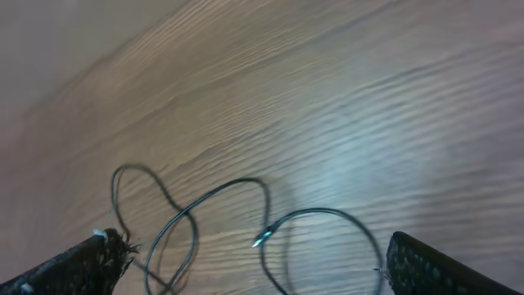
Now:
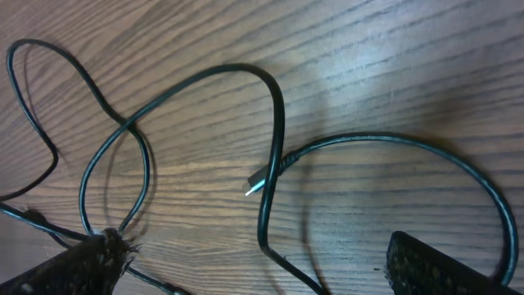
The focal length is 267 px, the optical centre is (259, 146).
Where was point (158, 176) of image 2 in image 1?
[199, 243]
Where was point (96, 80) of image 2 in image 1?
[167, 186]
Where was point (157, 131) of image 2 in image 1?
[202, 215]
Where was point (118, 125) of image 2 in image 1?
[178, 212]
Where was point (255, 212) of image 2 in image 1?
[260, 258]
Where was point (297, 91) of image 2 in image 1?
[278, 190]
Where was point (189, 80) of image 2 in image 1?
[223, 186]
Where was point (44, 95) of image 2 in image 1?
[128, 196]
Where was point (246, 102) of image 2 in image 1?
[253, 196]
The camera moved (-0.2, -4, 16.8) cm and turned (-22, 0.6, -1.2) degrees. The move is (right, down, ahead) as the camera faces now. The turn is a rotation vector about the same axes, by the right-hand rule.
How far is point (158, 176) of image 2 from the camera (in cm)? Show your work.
In image 1: (199, 243)
Lens distortion: small
Corrected for the turn = (199, 243) rotated by (22, -0.6, 1.2) degrees = (199, 135)
Parallax in x = 199 − 158 = 41 px
Pixels from centre = 199 − 259 = -60 px
Depth = (focal length × move right − pixels from centre × move ahead) ÷ parallax = (267 × (-0.2) − (-60) × 16.8) ÷ 41 = (-53.4 − (-1008)) ÷ 41 = 954.6 ÷ 41 = 23.3 cm
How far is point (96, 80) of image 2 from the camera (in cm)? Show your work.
In image 1: (167, 186)
Lens distortion: small
Corrected for the turn = (167, 186) rotated by (22, -0.6, 1.2) degrees = (162, 80)
Parallax in x = 162 − 96 = 66 px
Pixels from centre = 162 − 259 = -97 px
Depth = (focal length × move right − pixels from centre × move ahead) ÷ parallax = (267 × (-0.2) − (-97) × 16.8) ÷ 66 = (-53.4 − (-1629.6)) ÷ 66 = 1576.2 ÷ 66 = 23.9 cm
